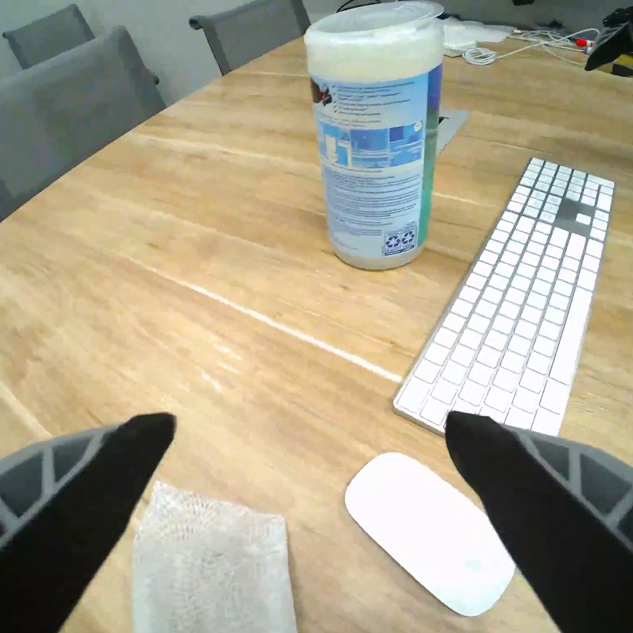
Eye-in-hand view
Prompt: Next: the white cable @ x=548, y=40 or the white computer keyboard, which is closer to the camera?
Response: white computer keyboard

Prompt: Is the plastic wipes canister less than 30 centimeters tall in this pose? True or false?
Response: True

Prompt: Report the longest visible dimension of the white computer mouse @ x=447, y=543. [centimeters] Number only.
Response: 11.2

